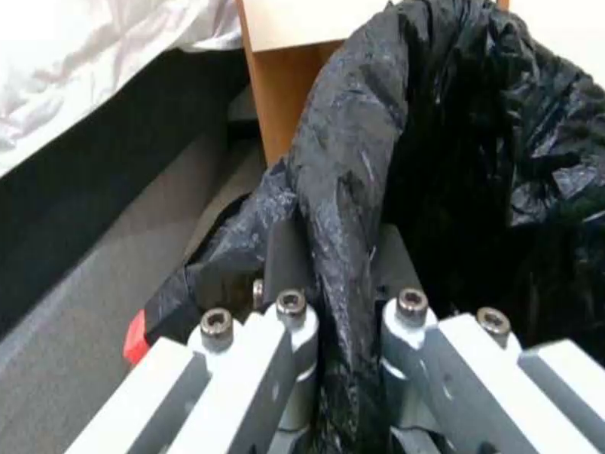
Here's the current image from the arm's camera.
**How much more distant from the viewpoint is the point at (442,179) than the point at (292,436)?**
9.3 cm, approximately.

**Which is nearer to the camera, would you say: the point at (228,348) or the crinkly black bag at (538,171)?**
The point at (228,348), I think.

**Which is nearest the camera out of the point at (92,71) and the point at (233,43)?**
The point at (92,71) is nearer the lens.

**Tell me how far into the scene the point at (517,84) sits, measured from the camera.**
16.8 cm from the camera.

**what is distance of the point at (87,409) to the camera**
It's 47.1 cm away.

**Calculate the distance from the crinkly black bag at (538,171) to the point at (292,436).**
14.9 cm or so.

